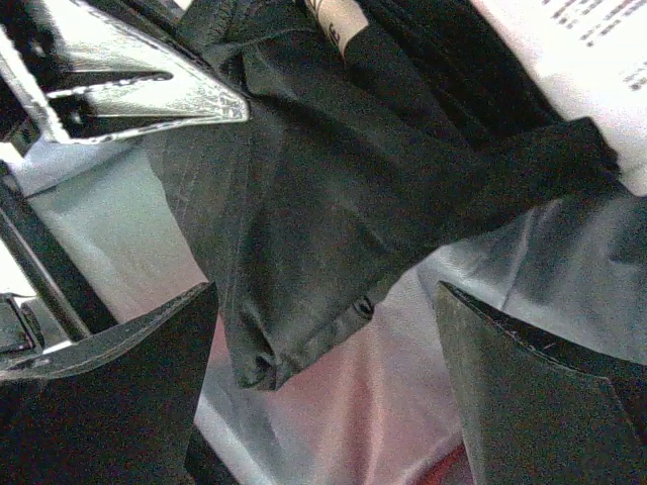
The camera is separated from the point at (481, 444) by 4.1 inches.
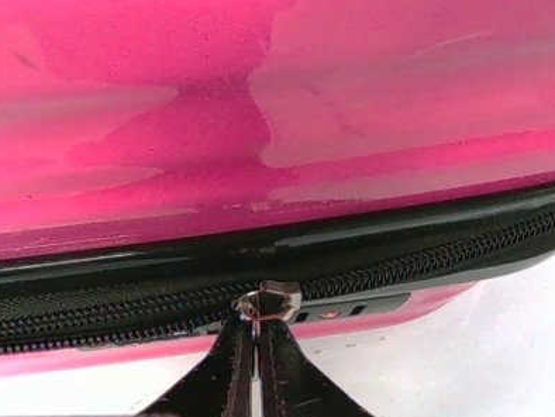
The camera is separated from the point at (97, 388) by 9.1 inches.
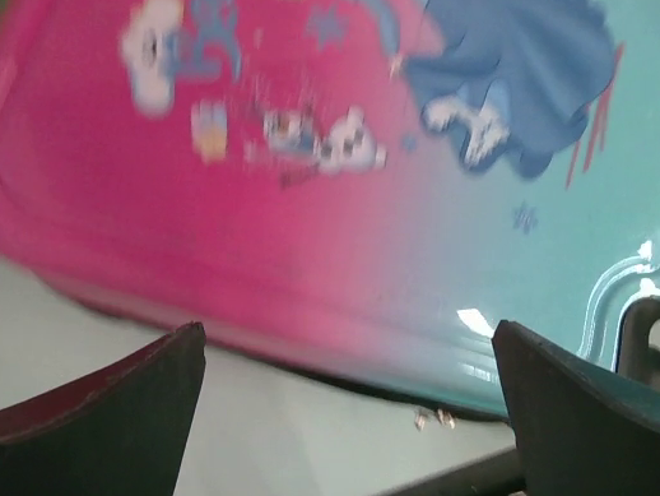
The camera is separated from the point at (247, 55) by 10.5 inches.
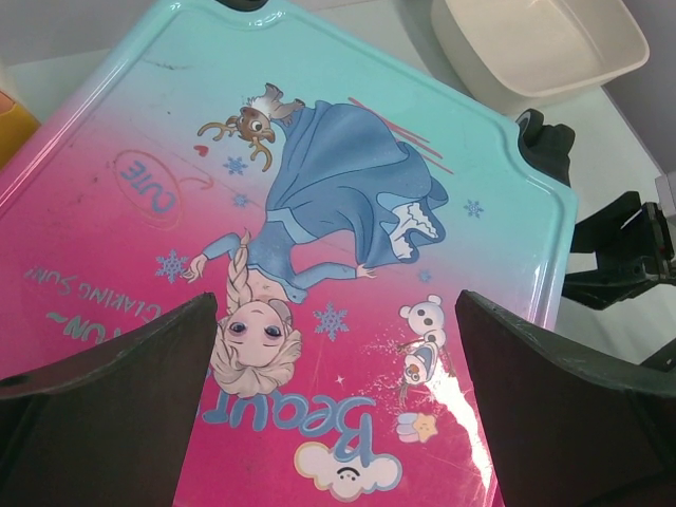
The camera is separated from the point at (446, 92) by 13.9 inches.
